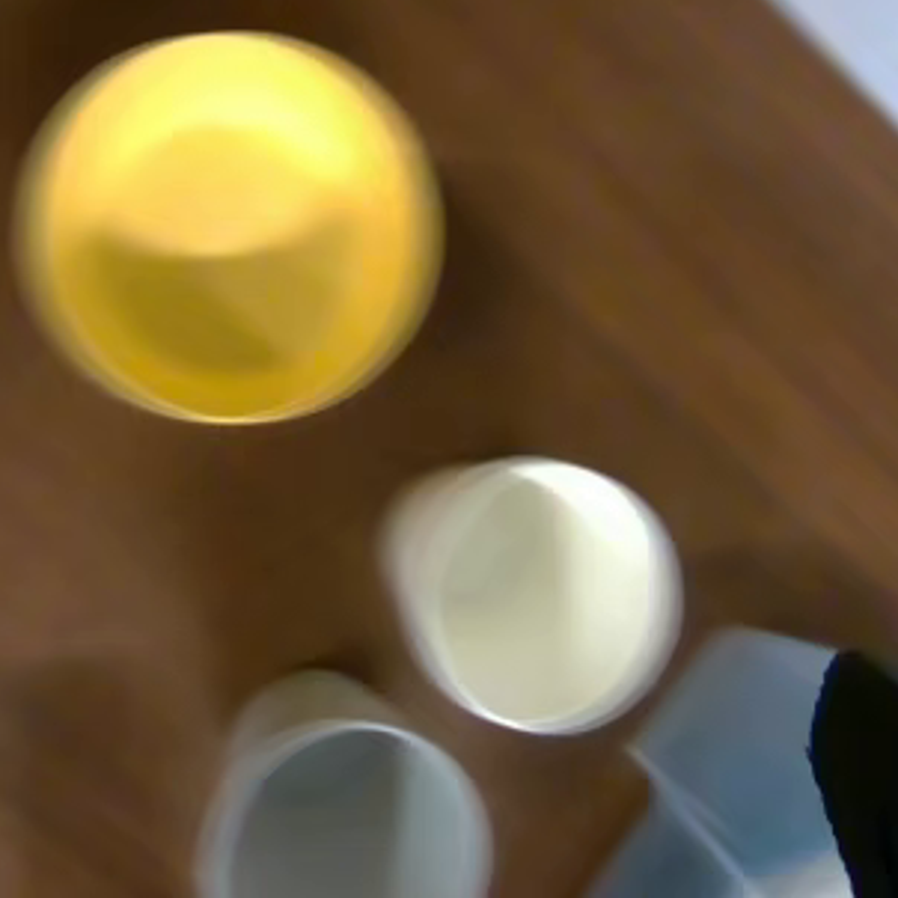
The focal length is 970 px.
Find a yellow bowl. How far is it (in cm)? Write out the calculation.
Pixel: (227, 188)
Edges: (227, 34), (227, 420)
Span in pixels = 420 - 34 = 386 px
True span: about 12.2 cm
Depth = focal length * true span / span in pixels = 970 * 12.2 / 386 = 30.7 cm
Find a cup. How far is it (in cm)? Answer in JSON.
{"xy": [530, 566], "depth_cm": 35.9}
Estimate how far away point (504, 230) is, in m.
0.36
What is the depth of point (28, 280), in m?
0.33
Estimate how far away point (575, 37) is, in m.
0.37
